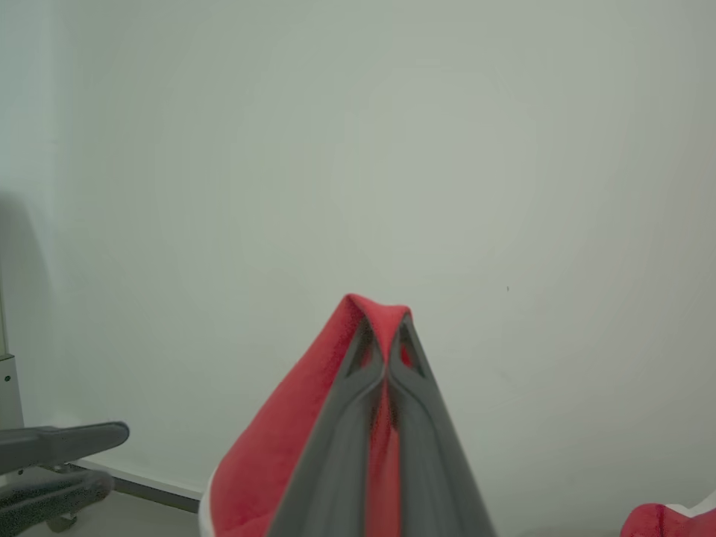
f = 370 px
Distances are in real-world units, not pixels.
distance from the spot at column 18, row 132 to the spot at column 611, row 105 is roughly 1022 millimeters
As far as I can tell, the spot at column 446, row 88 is 512 millimeters from the camera.
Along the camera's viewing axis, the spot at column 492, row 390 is 530 millimeters out.
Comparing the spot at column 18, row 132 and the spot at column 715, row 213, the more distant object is the spot at column 18, row 132.
